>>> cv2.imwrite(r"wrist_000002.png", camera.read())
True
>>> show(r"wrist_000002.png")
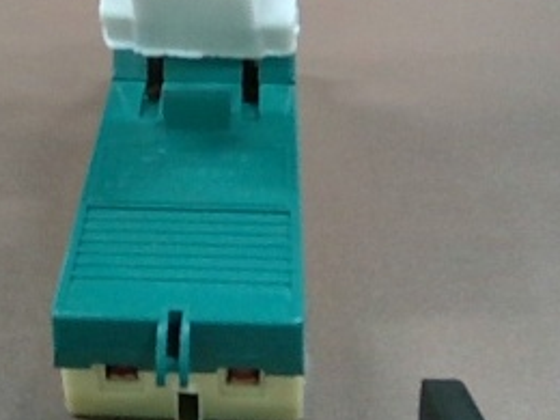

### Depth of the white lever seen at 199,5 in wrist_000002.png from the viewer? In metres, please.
0.166 m

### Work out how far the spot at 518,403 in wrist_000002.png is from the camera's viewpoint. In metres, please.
0.167 m

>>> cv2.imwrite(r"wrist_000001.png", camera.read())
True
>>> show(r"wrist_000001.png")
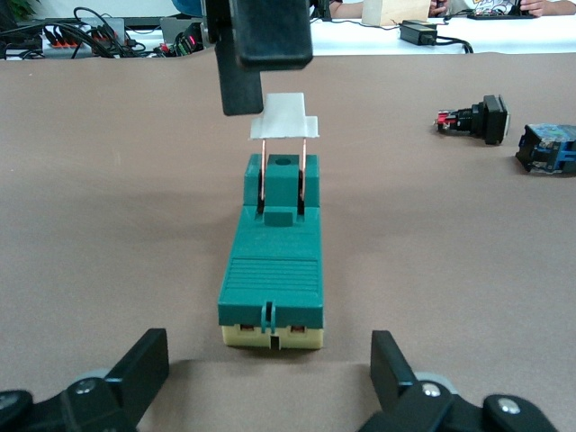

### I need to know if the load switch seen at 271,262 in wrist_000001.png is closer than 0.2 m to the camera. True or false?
true

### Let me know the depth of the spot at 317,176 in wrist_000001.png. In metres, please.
0.188 m

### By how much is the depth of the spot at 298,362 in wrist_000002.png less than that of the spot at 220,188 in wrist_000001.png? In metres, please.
0.123 m

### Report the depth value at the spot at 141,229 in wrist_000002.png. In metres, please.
0.155 m

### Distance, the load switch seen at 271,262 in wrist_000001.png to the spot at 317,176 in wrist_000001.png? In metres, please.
0.057 m

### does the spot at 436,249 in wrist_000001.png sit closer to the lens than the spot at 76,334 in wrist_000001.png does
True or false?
false

